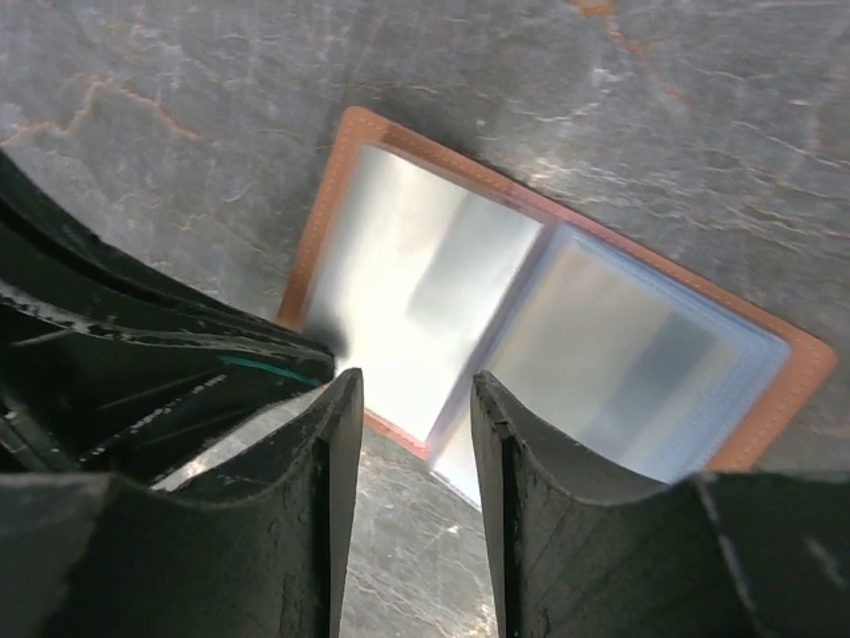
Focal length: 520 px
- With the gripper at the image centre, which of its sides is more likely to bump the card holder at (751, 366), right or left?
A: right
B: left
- A: right
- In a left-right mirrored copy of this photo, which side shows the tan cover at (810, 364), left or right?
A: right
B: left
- B: left
